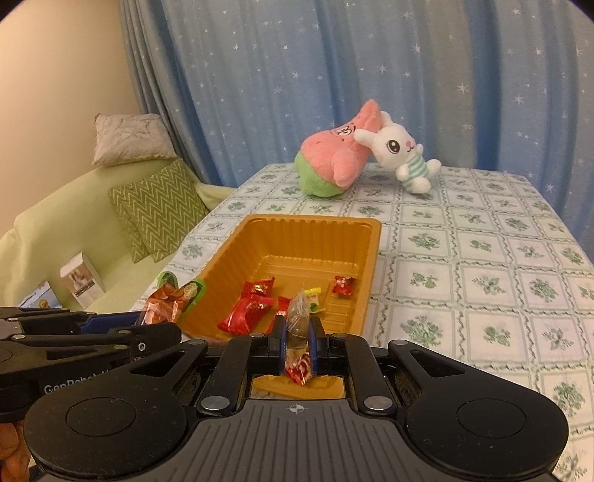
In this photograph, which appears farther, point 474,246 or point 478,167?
point 478,167

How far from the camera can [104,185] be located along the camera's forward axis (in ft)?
3.44

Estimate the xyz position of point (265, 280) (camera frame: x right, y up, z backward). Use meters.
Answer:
(-0.044, -0.035, -0.391)

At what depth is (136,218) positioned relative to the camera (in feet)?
3.60

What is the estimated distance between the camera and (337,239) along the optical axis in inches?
16.12

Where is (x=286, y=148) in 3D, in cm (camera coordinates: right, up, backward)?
(-3.9, 42.5, -103.6)

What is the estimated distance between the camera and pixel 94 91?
1.05 metres

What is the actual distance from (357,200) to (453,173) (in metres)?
0.30

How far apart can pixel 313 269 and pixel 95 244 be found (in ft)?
3.80

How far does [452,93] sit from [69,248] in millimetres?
1526

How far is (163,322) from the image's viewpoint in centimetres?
17.0

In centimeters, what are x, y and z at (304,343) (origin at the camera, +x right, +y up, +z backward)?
(0.4, -4.2, -12.9)

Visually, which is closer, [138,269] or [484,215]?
[484,215]

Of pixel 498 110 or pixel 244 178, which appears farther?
pixel 244 178

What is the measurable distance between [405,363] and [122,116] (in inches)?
65.91

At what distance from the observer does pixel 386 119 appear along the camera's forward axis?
538 mm

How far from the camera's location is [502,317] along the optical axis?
27.9cm

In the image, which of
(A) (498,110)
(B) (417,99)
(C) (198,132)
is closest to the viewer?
(A) (498,110)

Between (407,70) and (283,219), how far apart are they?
2.096 feet

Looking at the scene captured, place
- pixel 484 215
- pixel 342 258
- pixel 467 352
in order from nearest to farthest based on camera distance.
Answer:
pixel 467 352 < pixel 342 258 < pixel 484 215

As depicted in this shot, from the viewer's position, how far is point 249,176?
130.9 centimetres

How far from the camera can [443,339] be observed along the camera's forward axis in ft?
0.93

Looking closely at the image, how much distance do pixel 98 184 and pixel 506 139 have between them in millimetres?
1600
